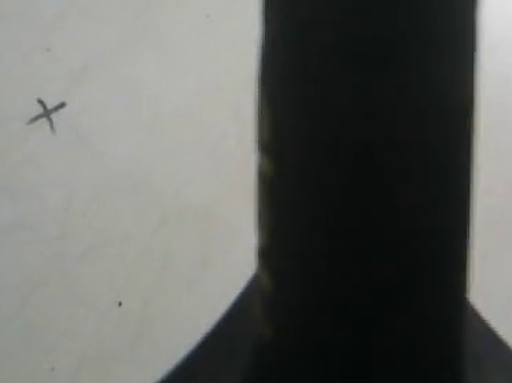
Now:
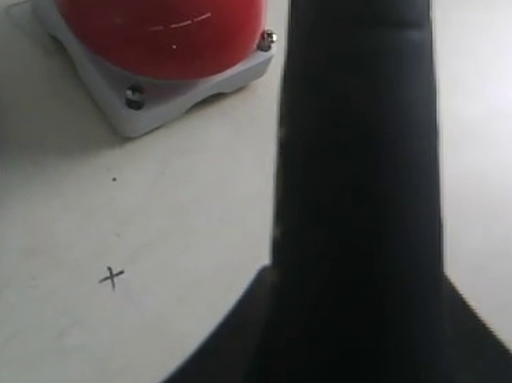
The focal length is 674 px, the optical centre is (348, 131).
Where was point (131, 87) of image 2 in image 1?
out of view
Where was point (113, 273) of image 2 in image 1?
[48, 108]
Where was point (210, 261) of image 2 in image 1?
[199, 77]
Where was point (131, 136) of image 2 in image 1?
out of view
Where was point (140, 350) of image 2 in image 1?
[112, 216]
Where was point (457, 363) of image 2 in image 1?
on the gripper
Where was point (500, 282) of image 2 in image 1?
out of view
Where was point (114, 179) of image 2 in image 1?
out of view
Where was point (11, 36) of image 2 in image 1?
out of view
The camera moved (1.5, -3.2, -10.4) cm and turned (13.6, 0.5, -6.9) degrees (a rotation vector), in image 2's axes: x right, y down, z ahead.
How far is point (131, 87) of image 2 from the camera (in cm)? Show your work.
In image 1: out of view, so can't triangulate
Depth by eye ≈ 28.8 cm
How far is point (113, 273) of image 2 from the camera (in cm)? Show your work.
In image 1: (48, 108)
Lens distortion: small
With the camera's turn undone = (48, 108) rotated by (-13.6, -0.5, 6.9) degrees = (32, 232)
Shift in x = 32 - 113 = -81 px
Pixels from centre = 32 - 348 = -316 px
Depth = (focal length * move right - pixels from centre * move ahead) / shift = (674 * 1.5 - (-316) * (-10.4)) / (-81) = (1011 - 3286.4) / (-81) = -2275.4 / (-81) = 28.1 cm
